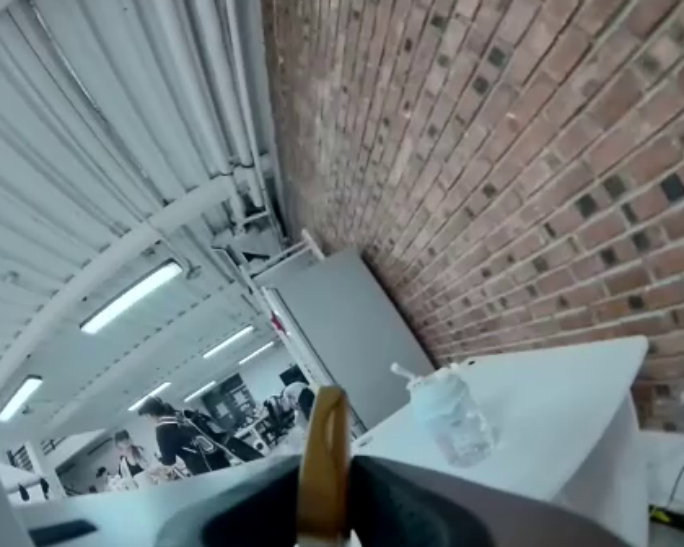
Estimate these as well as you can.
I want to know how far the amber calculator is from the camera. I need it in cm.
No amber calculator visible
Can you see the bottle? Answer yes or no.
Yes
